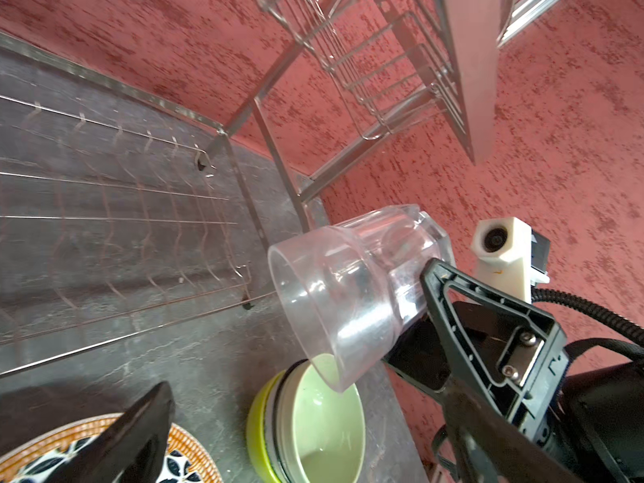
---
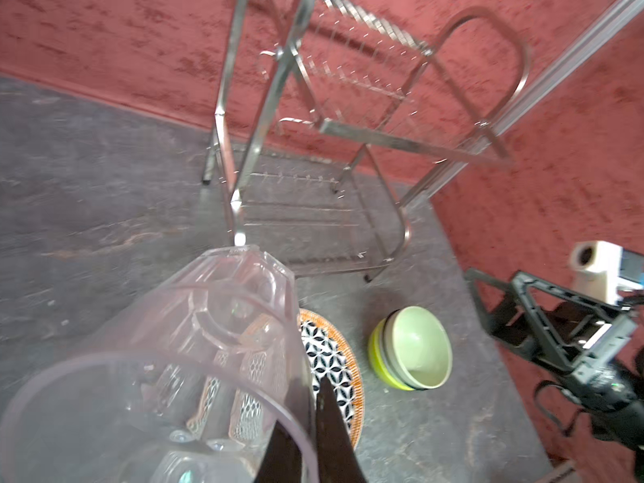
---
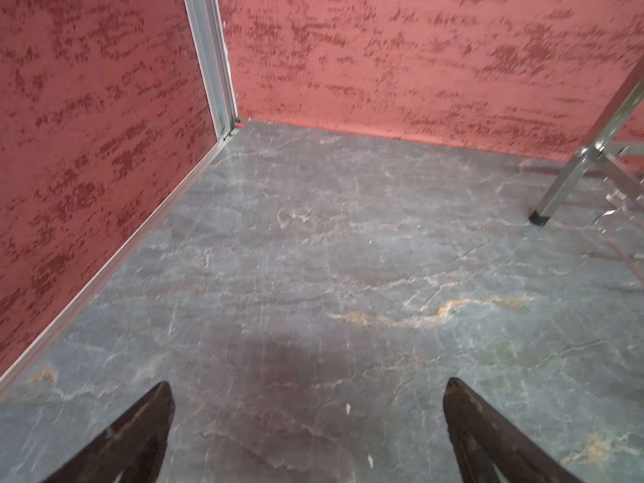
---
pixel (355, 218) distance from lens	31.4 cm
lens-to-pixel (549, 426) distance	19.0 cm
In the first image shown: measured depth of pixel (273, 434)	25.0 cm
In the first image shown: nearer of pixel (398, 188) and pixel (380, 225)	pixel (380, 225)
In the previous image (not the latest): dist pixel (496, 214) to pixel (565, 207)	14.9 cm
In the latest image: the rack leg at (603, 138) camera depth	25.1 cm
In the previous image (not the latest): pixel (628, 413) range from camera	27.3 cm
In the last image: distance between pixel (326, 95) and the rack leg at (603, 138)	33.7 cm
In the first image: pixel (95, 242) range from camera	27.1 cm
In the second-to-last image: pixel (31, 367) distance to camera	28.5 cm
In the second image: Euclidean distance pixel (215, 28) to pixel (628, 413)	71.6 cm
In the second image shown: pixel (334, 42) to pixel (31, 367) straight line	64.5 cm
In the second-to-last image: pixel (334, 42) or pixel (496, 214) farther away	pixel (496, 214)
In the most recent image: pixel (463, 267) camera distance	27.5 cm
